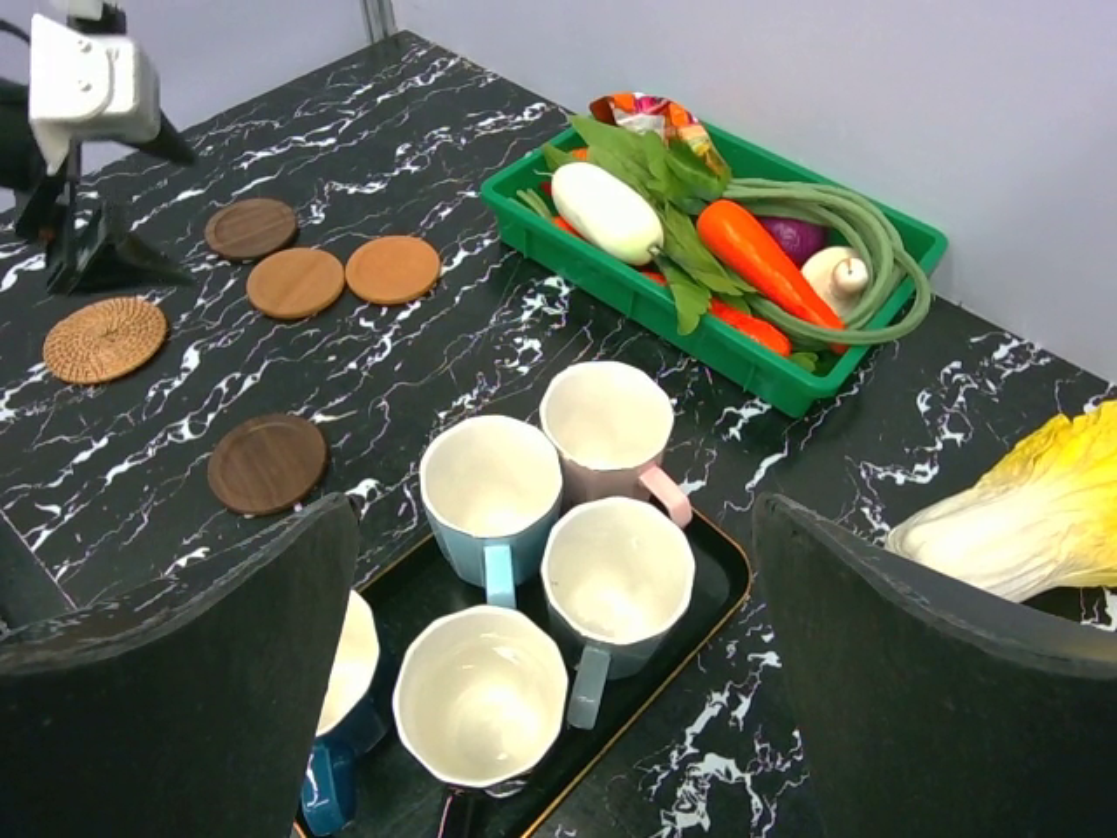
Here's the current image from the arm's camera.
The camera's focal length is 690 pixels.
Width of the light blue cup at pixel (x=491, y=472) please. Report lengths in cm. roughly 7.8 centimeters
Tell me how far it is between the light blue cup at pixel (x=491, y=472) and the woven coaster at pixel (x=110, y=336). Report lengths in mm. roughly 409 millimeters
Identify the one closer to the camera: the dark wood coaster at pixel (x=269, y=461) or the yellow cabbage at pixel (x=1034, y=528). the yellow cabbage
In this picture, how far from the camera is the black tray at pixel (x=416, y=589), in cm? roughly 46.9 centimeters
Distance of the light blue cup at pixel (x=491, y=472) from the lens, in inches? roughly 16.7 inches
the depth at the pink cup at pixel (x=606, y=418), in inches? roughly 17.6 inches
